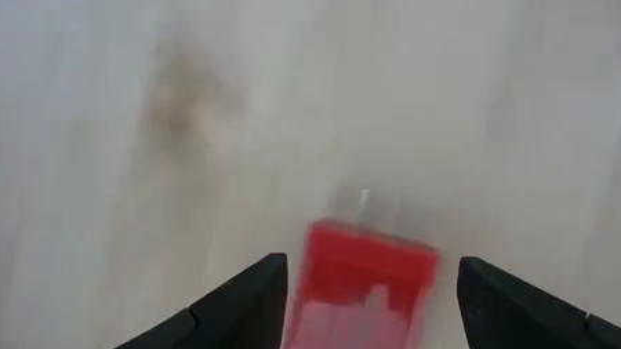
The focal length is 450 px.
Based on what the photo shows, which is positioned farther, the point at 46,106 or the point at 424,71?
the point at 46,106

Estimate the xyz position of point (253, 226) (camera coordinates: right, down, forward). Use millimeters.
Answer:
(-23, 22, 185)

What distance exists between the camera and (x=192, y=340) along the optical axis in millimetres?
64

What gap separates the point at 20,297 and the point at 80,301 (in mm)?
33

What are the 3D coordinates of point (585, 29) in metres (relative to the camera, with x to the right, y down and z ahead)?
(0.099, -0.052, 0.158)

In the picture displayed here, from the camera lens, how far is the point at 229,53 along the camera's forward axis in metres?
0.19

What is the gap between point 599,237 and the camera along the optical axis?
0.508ft

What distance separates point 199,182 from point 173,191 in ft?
0.04

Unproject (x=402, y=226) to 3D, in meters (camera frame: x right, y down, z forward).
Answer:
(0.036, 0.020, 0.171)

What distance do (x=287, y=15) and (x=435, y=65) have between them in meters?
0.06

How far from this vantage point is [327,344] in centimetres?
15.4

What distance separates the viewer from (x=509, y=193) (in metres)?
0.16

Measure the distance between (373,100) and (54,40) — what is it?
14.9 cm

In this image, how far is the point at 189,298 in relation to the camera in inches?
7.53

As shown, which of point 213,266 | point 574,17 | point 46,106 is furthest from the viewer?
point 46,106

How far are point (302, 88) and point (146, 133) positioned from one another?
72 mm

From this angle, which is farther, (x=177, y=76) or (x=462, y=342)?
(x=177, y=76)

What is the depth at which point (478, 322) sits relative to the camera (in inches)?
3.53

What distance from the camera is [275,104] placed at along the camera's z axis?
0.606 feet

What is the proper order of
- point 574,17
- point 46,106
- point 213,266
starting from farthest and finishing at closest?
point 46,106 → point 213,266 → point 574,17

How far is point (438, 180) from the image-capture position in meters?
0.17

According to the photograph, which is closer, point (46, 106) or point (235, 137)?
point (235, 137)

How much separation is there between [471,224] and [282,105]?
0.288 feet
